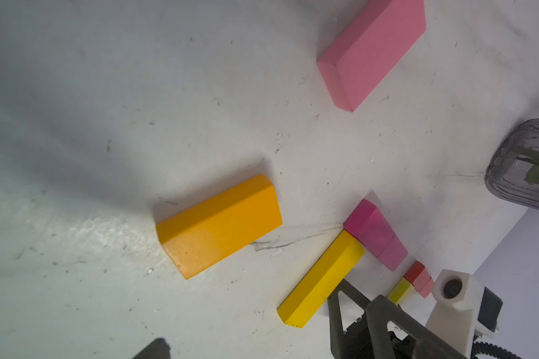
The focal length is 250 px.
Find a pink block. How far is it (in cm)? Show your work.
Pixel: (370, 47)
Edges: (348, 25), (394, 65)
Span in the image = √((394 − 348)² + (65 − 25)²) = 61 px
Actual span ≈ 3.2 cm
Depth = focal length × actual span ÷ span in the image = 250 × 3.2 ÷ 61 = 13.1 cm
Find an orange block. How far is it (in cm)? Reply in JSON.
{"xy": [219, 224], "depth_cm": 12.1}
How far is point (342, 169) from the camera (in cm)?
17.2
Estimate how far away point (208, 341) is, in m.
0.181
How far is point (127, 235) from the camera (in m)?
0.113
